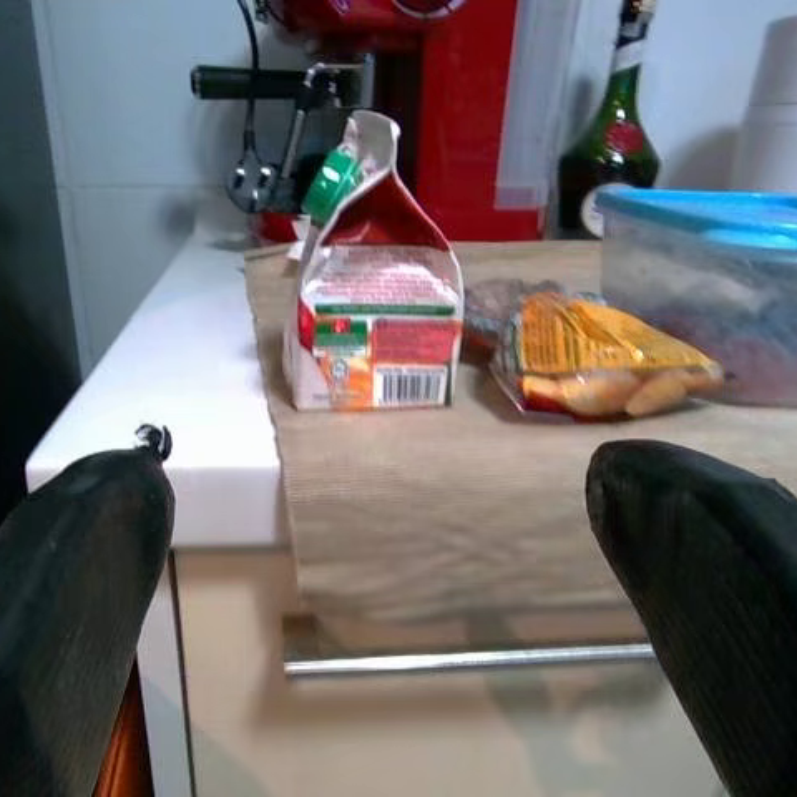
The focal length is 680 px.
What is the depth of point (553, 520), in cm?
25.3
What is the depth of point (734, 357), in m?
0.297
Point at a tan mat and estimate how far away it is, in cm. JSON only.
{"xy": [457, 482], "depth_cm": 24.8}
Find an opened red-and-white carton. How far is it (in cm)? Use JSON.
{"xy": [372, 301], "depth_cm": 26.6}
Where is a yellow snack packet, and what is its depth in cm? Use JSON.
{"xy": [591, 347], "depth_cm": 27.8}
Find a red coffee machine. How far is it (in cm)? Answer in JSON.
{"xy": [439, 98], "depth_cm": 52.8}
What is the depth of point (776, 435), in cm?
27.9
